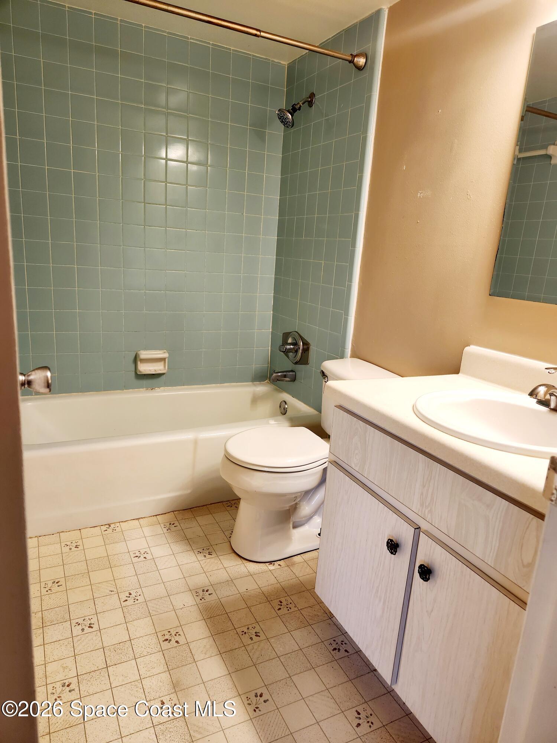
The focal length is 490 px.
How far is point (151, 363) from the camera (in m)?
2.641
